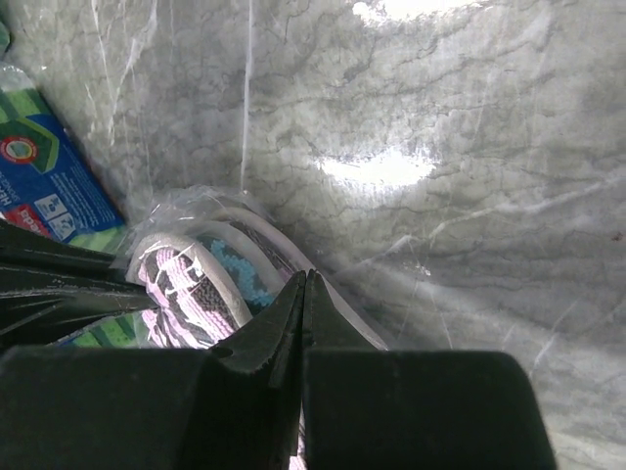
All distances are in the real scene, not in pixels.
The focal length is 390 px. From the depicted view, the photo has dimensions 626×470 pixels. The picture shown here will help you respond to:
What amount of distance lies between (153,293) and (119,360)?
142 mm

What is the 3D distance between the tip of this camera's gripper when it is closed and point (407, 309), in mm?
45

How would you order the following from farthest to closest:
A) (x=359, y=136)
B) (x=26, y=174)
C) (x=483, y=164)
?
(x=26, y=174) > (x=359, y=136) > (x=483, y=164)

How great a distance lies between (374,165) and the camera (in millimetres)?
139

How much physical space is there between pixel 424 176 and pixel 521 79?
4.0cm

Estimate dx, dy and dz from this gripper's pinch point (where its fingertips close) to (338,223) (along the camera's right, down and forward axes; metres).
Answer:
(0.013, -0.022, 0.012)

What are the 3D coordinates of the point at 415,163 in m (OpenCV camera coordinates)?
(0.032, -0.024, 0.130)

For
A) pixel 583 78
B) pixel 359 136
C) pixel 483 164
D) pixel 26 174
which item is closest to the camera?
pixel 583 78

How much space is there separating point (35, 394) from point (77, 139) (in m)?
0.287

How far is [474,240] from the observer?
129mm

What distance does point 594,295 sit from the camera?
115 mm

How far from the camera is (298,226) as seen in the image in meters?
0.175

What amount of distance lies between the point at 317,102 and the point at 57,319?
0.155m

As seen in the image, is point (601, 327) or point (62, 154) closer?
point (601, 327)

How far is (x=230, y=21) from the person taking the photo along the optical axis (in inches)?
5.82

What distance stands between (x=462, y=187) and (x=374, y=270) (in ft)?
0.175

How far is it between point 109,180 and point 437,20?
24.1cm

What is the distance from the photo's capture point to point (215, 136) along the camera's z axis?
181mm

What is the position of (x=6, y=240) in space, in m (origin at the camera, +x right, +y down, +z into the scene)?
(-0.127, 0.003, 0.154)

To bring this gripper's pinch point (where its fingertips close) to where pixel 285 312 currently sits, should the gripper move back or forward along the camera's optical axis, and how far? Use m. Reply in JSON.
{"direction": "back", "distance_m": 0.050}

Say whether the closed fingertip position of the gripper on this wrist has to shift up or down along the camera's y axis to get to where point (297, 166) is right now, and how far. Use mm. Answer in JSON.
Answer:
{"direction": "up", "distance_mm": 46}

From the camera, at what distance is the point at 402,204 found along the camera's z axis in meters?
0.139

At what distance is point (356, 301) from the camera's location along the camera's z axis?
17.5cm

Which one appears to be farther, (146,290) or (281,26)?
(146,290)

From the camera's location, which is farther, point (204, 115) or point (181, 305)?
point (204, 115)

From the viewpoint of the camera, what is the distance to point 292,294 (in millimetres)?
115

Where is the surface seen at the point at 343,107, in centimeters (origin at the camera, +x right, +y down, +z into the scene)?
(0.8, -4.4, 13.6)
